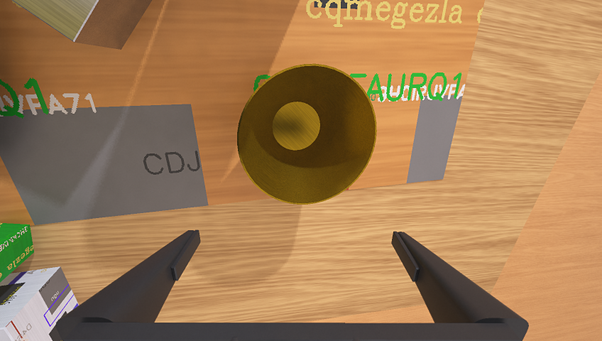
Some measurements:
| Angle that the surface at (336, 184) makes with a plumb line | 28° |
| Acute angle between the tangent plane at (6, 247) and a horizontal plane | 90° |
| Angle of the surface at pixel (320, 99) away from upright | 30° |
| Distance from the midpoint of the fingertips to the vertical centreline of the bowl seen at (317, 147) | 4.2 cm |
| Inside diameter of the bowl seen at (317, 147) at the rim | 9.7 cm |
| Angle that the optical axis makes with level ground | 64° |
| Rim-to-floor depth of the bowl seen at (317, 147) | 4.8 cm |
